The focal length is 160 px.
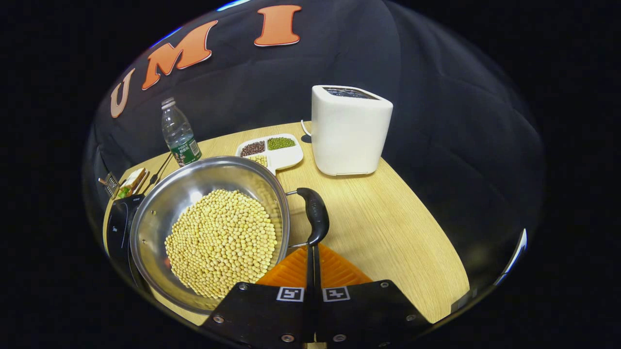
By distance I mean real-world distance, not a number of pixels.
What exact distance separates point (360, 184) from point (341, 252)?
0.462 feet

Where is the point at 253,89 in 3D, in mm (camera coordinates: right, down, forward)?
(-205, -363, 445)

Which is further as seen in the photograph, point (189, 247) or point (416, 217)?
point (416, 217)

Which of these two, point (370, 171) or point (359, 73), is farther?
point (359, 73)

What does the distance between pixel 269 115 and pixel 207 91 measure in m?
0.276

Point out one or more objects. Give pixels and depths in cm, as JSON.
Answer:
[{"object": "pale wood-grain table", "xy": [388, 228], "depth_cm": 19.5}]

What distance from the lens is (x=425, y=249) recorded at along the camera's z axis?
15.6 cm

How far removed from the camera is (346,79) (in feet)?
1.646

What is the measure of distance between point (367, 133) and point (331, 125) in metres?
0.059

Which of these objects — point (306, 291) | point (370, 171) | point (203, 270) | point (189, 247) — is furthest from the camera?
point (370, 171)

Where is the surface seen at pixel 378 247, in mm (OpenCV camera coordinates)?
(89, 105, 172)

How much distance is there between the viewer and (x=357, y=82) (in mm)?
514

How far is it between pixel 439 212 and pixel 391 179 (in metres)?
0.544

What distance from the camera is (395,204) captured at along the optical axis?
0.228 metres

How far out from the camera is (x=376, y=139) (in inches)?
9.02

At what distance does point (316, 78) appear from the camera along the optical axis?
0.482 meters

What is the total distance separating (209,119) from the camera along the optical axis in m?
0.458

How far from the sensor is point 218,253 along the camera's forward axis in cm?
15.8
